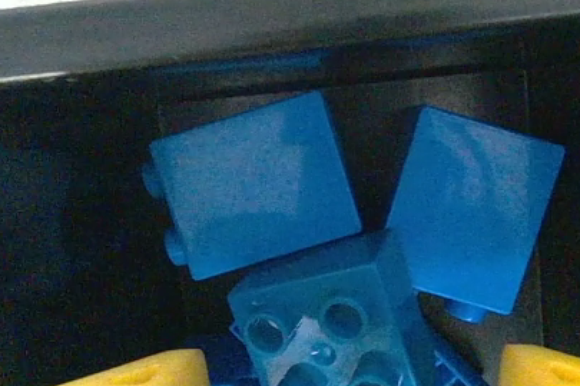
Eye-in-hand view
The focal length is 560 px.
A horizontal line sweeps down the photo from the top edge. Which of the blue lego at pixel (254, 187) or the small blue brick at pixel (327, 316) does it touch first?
The blue lego.
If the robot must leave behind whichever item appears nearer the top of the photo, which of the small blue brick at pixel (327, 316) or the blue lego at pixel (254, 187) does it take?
The small blue brick.
